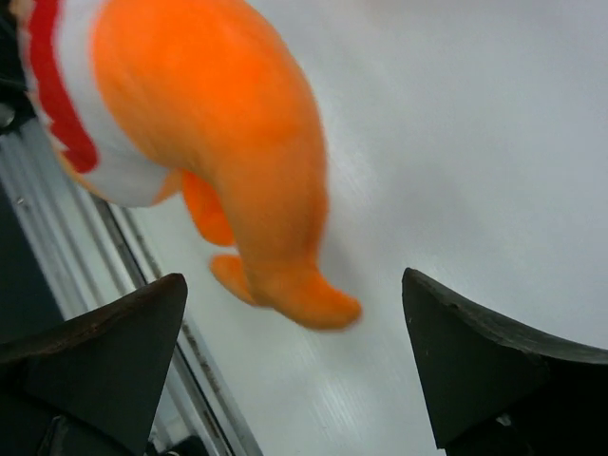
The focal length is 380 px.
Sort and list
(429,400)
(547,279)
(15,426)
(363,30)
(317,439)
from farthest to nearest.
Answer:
(363,30), (317,439), (547,279), (429,400), (15,426)

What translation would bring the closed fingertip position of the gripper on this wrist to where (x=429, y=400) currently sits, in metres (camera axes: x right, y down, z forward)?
(0.044, 0.034, -0.033)

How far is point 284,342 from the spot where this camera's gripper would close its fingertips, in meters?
0.239

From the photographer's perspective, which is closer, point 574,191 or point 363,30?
point 574,191

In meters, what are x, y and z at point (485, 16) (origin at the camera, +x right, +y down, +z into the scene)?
(0.175, -0.209, 0.362)

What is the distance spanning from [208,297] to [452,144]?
286mm

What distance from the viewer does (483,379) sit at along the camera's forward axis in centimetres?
8.0

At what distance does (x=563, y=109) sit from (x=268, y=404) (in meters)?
0.396

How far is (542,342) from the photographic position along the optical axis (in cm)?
7.6

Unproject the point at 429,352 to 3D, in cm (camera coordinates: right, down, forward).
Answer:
(3.8, 3.8, 11.5)

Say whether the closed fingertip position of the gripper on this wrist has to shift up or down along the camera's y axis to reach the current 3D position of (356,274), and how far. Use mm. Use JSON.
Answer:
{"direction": "down", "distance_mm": 22}

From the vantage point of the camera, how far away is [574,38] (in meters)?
0.347

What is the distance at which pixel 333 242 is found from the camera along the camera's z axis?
36.9cm

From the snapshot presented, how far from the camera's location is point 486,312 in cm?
9.5

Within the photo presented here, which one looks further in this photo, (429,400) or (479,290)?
(479,290)

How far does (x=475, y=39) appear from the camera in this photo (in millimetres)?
362

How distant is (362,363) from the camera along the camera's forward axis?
1.167 feet

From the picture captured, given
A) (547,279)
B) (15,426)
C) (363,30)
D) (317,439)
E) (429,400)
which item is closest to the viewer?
(15,426)

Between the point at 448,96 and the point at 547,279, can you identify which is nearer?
the point at 547,279

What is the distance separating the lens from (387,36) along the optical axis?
0.376 meters

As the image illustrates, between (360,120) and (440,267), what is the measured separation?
0.535ft

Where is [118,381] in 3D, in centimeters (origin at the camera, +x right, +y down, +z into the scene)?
(-4.8, 3.9, 9.6)

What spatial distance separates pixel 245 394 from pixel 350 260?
169mm

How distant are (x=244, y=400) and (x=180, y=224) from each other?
0.191 metres

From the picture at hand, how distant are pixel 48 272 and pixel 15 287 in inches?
1.81

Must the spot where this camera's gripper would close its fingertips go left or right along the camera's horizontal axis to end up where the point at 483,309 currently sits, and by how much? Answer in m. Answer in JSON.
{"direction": "right", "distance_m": 0.052}

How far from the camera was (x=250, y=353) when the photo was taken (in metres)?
0.375
